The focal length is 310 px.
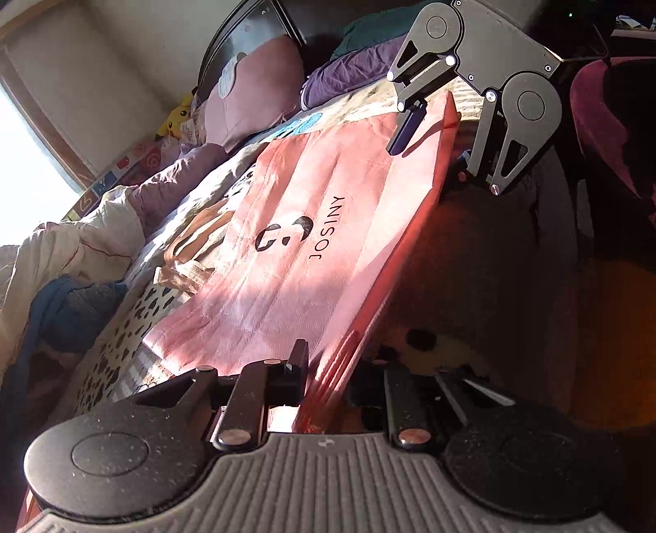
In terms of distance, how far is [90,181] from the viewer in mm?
1402

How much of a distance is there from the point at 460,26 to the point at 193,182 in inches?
38.56

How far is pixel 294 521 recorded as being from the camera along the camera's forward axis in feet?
0.13

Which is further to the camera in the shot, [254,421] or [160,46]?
[160,46]

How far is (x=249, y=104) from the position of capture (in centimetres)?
92.2

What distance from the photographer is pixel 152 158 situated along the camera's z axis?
1667mm

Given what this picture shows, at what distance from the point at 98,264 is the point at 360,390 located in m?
0.96

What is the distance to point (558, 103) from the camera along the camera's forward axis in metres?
0.12

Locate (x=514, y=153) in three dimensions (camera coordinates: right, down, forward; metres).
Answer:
(0.121, -0.076, 0.158)

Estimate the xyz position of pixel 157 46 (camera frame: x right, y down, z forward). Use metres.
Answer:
(-1.045, -1.413, 1.301)

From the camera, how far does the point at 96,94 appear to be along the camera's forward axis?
1.31 meters

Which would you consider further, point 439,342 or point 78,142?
point 78,142

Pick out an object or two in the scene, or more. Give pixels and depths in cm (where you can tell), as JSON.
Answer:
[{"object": "spotted blanket", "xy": [123, 353], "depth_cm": 38.9}, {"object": "yellow plush toy", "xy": [174, 120], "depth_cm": 158.6}, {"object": "pink shopping bag", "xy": [310, 254]}, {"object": "purple pillow", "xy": [251, 99], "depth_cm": 91.4}]

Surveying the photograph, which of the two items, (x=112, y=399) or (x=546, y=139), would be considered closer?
(x=546, y=139)

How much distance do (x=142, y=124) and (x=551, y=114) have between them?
85.84 inches

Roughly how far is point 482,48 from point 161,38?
2004 mm

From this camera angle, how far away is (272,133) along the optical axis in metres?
0.82

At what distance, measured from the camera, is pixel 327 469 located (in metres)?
0.05
